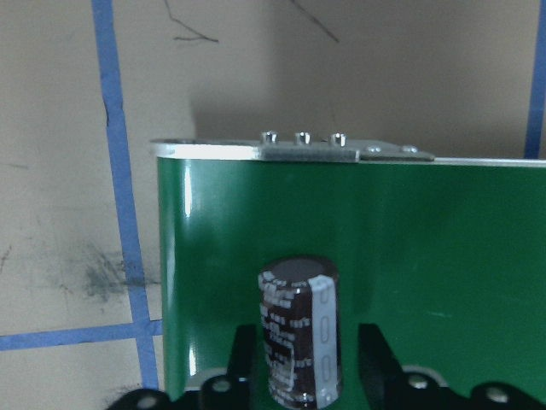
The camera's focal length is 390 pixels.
Say the move that gets the fingers lined up with the capacitor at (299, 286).
left: 0.4 cm and up: 3.0 cm

